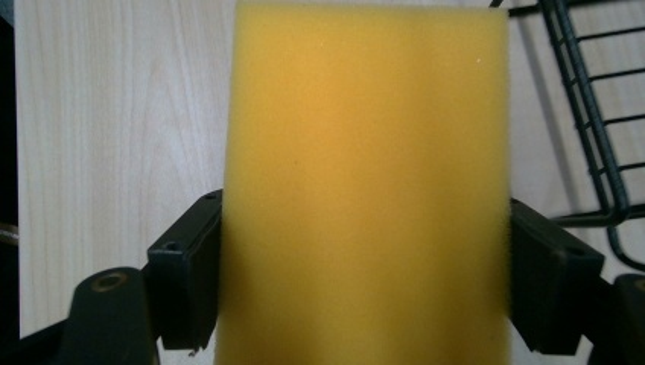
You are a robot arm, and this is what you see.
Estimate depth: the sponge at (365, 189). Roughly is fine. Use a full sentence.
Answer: Seen from the camera, the sponge at (365, 189) lies at a depth of 7 cm.
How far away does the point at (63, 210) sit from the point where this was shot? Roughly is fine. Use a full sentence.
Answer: The distance between the camera and the point at (63, 210) comes out to 16 cm.
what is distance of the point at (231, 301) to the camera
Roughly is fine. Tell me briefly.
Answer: The depth at the point at (231, 301) is 7 cm.
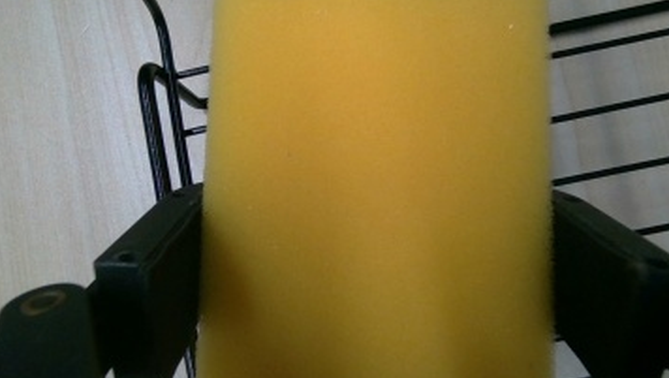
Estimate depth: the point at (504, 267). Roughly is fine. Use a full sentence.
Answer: Seen from the camera, the point at (504, 267) lies at a depth of 8 cm.
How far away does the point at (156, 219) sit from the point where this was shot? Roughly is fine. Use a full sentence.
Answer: The distance between the camera and the point at (156, 219) comes out to 7 cm.
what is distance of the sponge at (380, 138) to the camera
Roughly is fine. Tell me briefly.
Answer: The depth at the sponge at (380, 138) is 7 cm.
